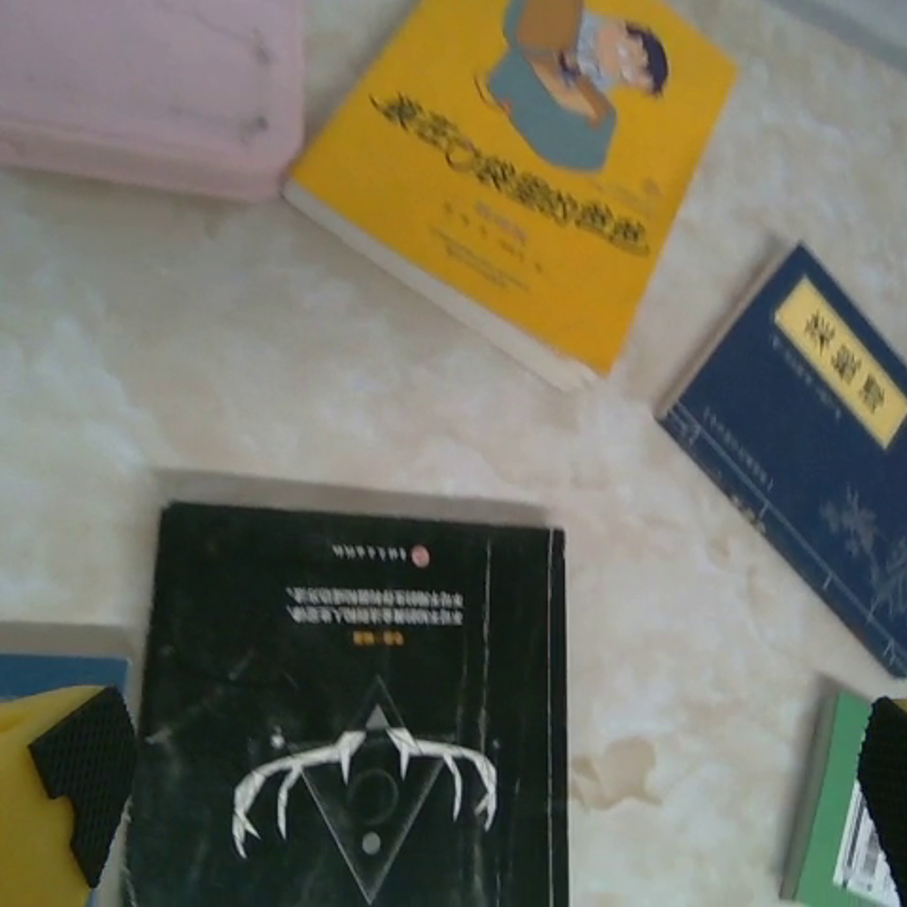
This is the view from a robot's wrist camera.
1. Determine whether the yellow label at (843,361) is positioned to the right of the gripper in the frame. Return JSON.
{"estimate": true}
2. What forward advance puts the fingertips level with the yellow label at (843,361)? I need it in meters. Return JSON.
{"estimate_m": 0.294}
